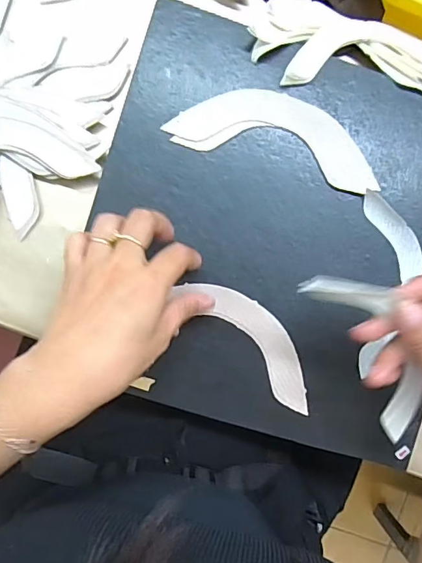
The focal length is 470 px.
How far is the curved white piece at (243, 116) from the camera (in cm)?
37.0
